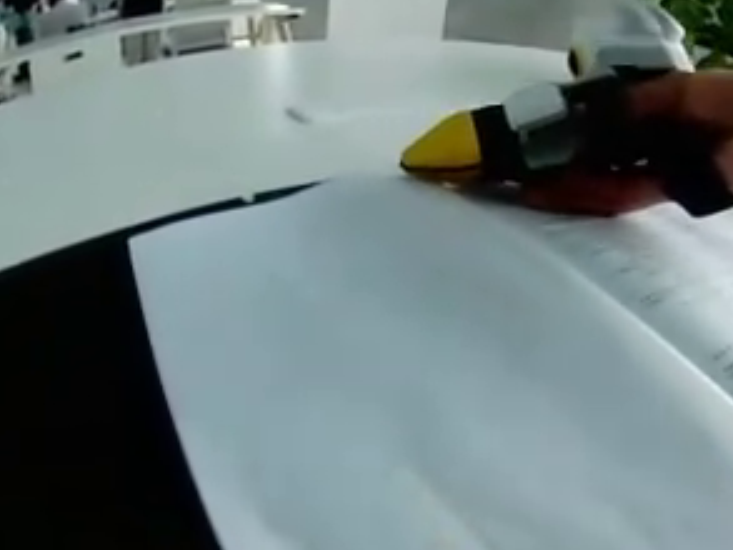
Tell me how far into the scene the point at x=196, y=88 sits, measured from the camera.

62.1 cm

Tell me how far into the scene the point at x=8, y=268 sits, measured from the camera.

25.8 cm

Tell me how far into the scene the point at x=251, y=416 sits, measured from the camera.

16.6 cm

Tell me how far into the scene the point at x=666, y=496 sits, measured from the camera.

13.2 cm

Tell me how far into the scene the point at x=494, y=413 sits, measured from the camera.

16.5 cm

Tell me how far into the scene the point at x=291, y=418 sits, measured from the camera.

16.5 cm

